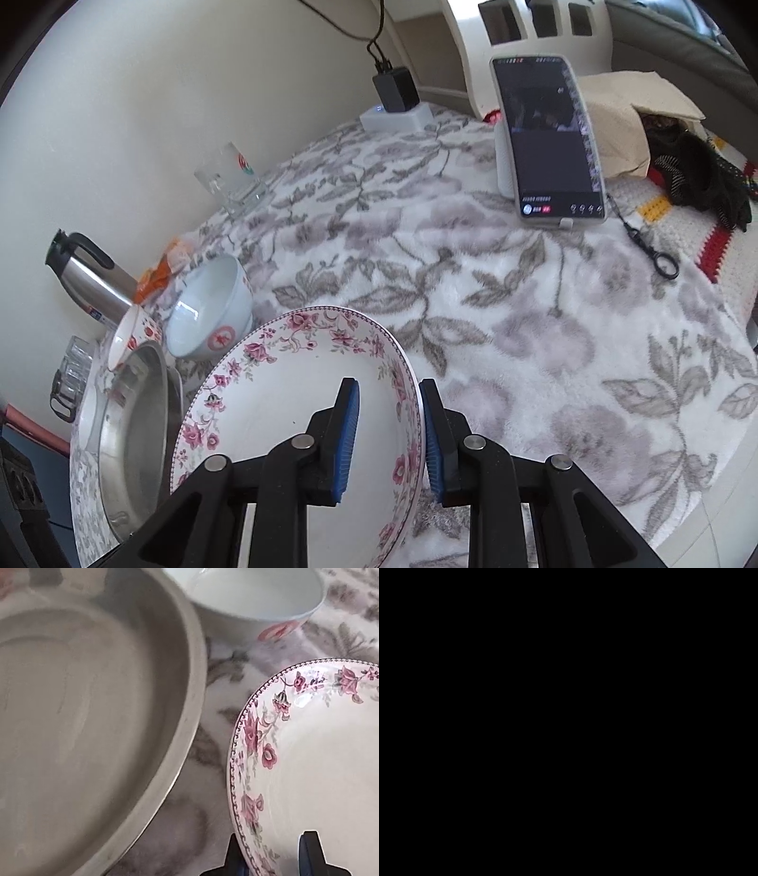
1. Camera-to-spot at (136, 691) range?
17.1 centimeters
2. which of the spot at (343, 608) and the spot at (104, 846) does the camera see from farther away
the spot at (343, 608)
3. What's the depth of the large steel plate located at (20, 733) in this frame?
16.0 centimeters
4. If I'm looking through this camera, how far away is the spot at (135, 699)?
16.9 centimeters
